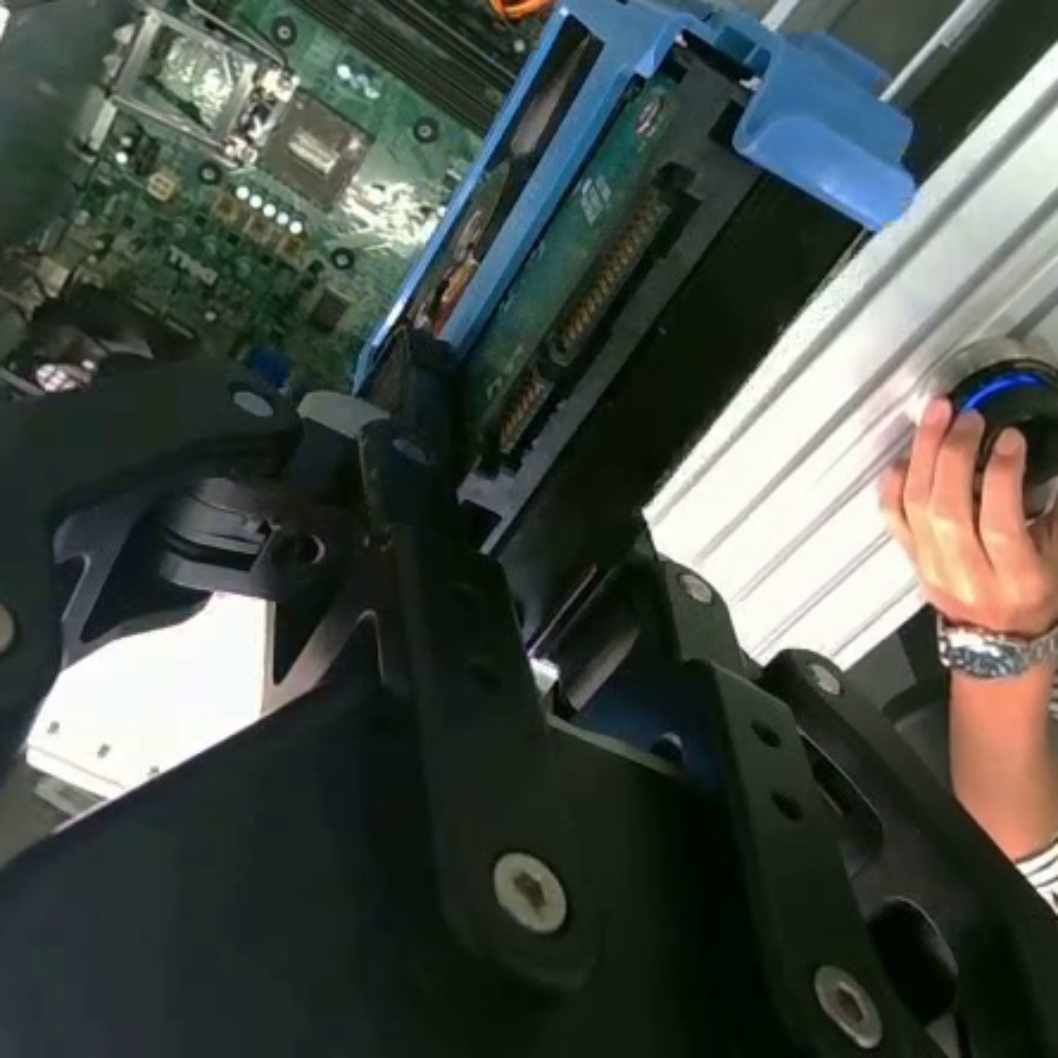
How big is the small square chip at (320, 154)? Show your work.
Physical size ≈ 4.0 cm
Opposite edges: (278, 127), (352, 174)
Size in the image = sqrt((352 - 278)^2 + (174 - 127)^2) = 88 px
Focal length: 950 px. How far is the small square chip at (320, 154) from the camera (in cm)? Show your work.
Depth = focal length * physical size / size in the image = 950 * 4.0 / 88 = 43.2 cm
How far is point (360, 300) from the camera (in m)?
0.481
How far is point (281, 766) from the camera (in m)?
0.072
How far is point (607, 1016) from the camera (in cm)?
6.4
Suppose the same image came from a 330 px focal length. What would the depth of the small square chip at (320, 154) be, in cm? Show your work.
Depth = focal length * physical size / size in the image = 330 * 4.0 / 88 = 15.0 cm
